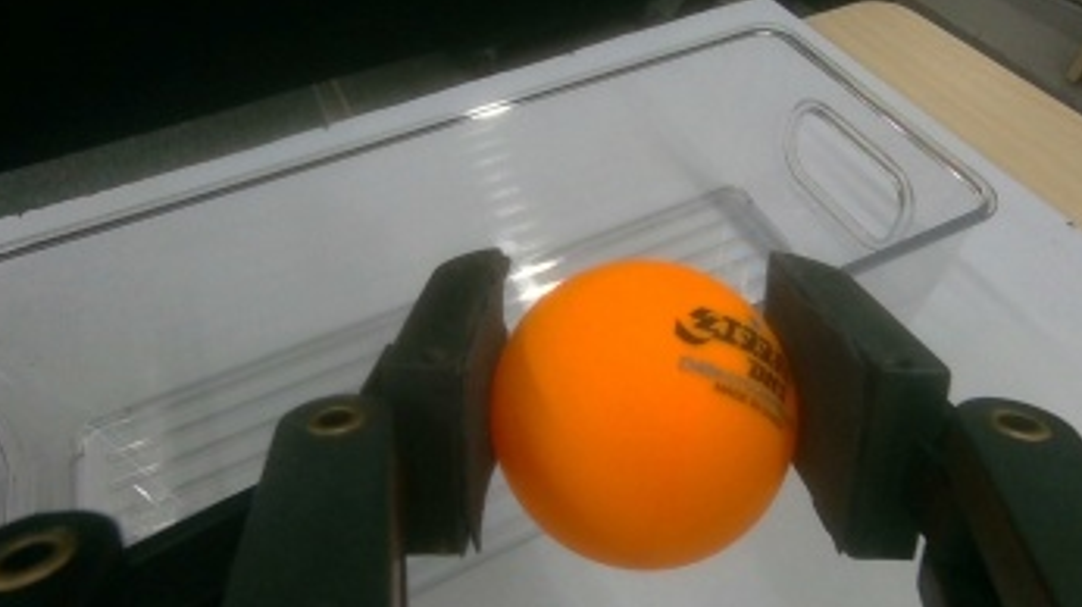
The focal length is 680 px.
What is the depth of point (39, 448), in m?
0.189
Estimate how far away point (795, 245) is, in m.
0.261
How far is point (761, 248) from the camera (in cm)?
26.1
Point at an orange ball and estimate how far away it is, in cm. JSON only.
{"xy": [642, 405], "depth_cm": 7.4}
